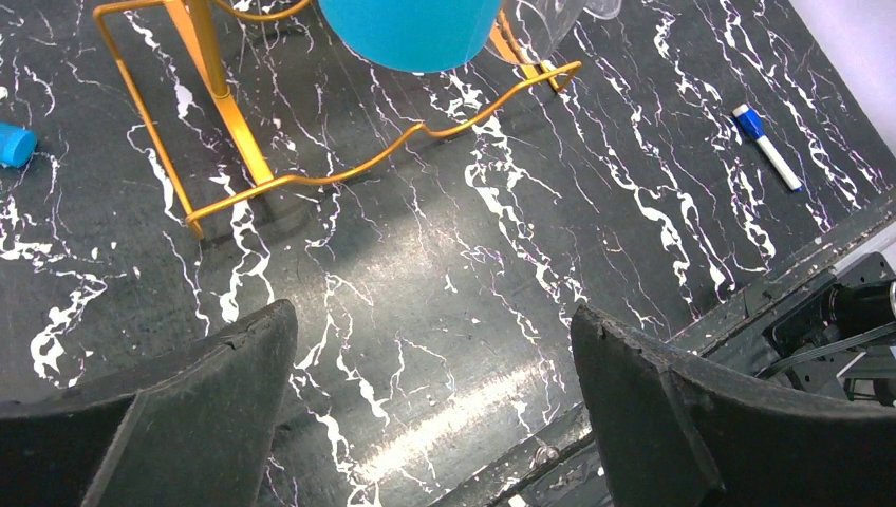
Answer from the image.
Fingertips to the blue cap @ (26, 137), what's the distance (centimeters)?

31.9 centimeters.

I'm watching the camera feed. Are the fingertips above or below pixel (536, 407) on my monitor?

Above.

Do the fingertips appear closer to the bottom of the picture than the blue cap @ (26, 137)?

Yes.

